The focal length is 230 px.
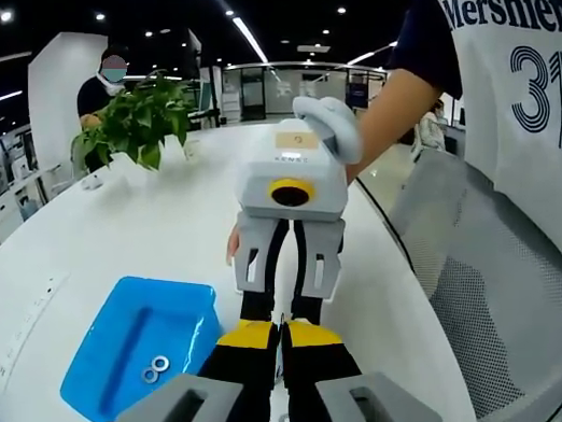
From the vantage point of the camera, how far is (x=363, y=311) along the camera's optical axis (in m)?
0.231

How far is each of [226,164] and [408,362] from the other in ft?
2.406

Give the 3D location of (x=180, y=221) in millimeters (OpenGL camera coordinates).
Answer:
(-201, -19, -422)

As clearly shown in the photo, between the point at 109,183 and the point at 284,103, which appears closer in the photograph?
the point at 109,183

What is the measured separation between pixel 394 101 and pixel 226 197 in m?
0.396

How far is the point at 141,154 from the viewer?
512 millimetres

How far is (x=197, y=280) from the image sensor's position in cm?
28.1

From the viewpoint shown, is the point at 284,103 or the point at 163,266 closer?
the point at 163,266

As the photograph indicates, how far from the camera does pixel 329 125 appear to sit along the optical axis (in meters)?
0.143

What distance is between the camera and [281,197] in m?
0.143

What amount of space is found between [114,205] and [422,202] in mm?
723

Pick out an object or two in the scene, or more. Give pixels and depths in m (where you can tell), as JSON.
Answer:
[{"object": "mesh chair", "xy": [490, 271]}, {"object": "potted plant", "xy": [139, 121], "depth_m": 0.446}]

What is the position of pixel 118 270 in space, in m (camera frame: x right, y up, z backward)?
(-0.260, -0.094, -0.287)

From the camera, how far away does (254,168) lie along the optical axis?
131 millimetres

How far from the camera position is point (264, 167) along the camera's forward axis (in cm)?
12.9

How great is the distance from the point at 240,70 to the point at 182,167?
565.3 cm

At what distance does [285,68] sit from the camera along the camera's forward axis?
16.847ft
